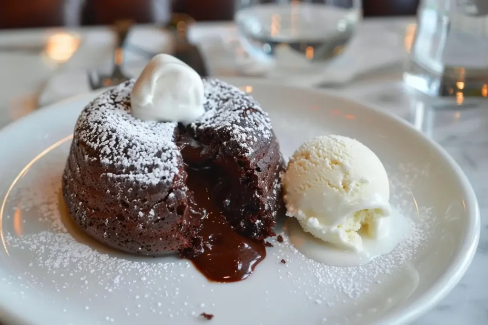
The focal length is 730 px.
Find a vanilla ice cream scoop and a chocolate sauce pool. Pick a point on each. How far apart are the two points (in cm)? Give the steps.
Vanilla ice cream scoop: at (338, 191), depth ≈ 27.7 cm
Chocolate sauce pool: at (215, 225), depth ≈ 28.3 cm
Difference across the image ≈ 4.9 cm
Depth difference = 28.3 - 27.7 = 0.6 cm
Distance = sqrt(difference across the image^2 + depth difference^2) = sqrt(4.9^2 + 0.6^2) = 4.9 cm
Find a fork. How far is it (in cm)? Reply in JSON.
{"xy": [117, 60], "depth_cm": 43.4}
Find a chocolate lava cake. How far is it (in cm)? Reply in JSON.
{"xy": [169, 174], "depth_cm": 26.7}
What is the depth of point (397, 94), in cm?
41.2
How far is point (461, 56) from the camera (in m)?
0.396
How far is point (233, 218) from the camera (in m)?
0.287
